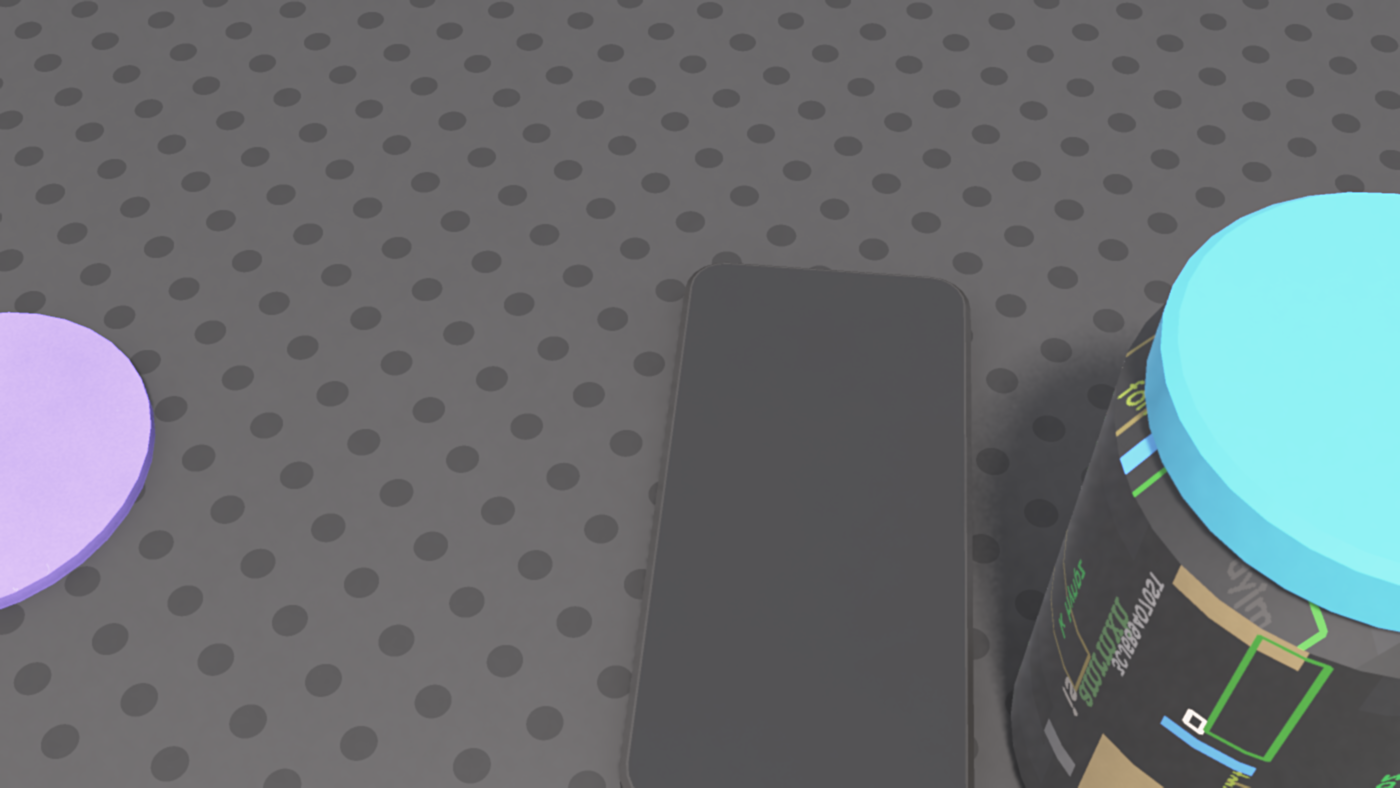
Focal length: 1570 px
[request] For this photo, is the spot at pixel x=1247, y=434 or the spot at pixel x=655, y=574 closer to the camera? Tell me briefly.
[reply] The spot at pixel x=1247, y=434, it seems.
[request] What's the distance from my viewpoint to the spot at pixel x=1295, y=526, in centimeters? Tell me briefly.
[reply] Its depth is about 21.4 centimeters.
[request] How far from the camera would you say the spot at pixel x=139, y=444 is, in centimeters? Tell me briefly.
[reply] It's 38.1 centimeters away.
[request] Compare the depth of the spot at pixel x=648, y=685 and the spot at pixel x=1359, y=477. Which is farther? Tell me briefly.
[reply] It's the spot at pixel x=648, y=685.
